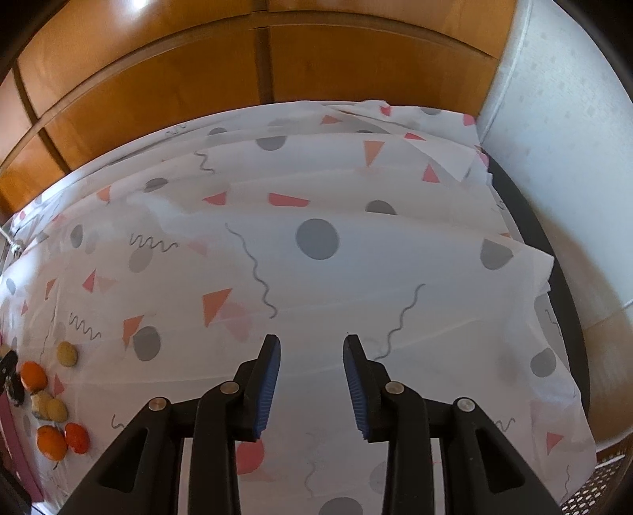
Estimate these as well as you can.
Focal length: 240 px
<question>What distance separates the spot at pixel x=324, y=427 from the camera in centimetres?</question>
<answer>13.8 cm</answer>
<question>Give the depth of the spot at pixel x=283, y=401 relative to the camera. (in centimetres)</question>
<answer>14.6 cm</answer>
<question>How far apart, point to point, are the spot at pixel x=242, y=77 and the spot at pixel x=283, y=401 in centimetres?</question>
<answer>35.7 cm</answer>
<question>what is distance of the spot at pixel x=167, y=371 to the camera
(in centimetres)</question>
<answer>15.0 cm</answer>
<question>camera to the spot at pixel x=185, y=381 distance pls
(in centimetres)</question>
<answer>14.8 cm</answer>
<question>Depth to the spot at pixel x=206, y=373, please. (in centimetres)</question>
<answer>15.2 cm</answer>
